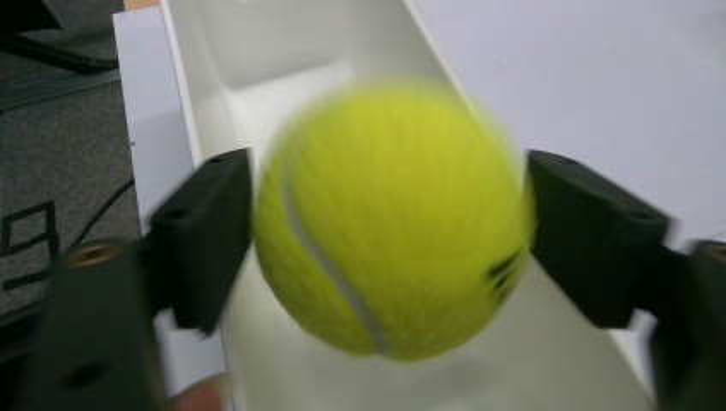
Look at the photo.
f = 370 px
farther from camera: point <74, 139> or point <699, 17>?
Probably point <74, 139>.

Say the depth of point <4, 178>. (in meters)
Looks like 0.974 m.

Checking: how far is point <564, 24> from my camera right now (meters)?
About 0.288 m.

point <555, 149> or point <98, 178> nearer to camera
Looks like point <555, 149>.

